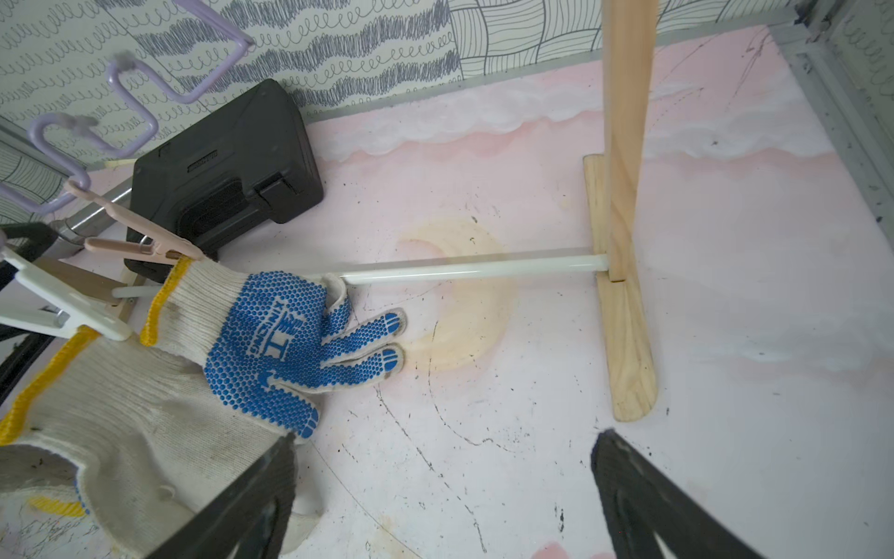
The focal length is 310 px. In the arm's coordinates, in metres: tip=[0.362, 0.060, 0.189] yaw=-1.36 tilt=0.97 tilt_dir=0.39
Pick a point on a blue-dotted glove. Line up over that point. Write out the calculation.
Blue-dotted glove: pixel (262, 327)
Going straight down, the gripper lands at: (498, 450)
Gap right in the image ~ -0.177 m
Gap up in the image ~ 0.081 m
Image right, in the arm's axes = (cos(yaw), sin(yaw)) = (cos(-1.36), sin(-1.36)) = (0.209, -0.978)
Image up, in the arm's axes = (-sin(yaw), cos(yaw)) = (0.978, 0.209)
Move = gap right * image right + gap up * image up = -0.177 * (0.209, -0.978) + 0.081 * (0.978, 0.209) = (0.042, 0.190) m
Target = tip + move = (0.362, 0.060) + (0.042, 0.190) = (0.404, 0.250) m
Distance to move = sqrt(0.042**2 + 0.190**2) = 0.195 m
Lined up before the move (within 0.02 m)? 0.195 >= 0.02, so no
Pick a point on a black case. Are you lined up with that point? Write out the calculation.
Black case: pixel (231, 175)
Going straight down, the gripper lands at: (498, 450)
Gap right in the image ~ -0.283 m
Gap up in the image ~ 0.261 m
Image right, in the arm's axes = (cos(yaw), sin(yaw)) = (cos(-1.36), sin(-1.36)) = (0.209, -0.978)
Image up, in the arm's axes = (-sin(yaw), cos(yaw)) = (0.978, 0.209)
Move = gap right * image right + gap up * image up = -0.283 * (0.209, -0.978) + 0.261 * (0.978, 0.209) = (0.196, 0.331) m
Target = tip + move = (0.362, 0.060) + (0.196, 0.331) = (0.558, 0.391) m
Distance to move = sqrt(0.196**2 + 0.331**2) = 0.385 m
Lined up (within 0.02 m)? 0.385 >= 0.02, so no
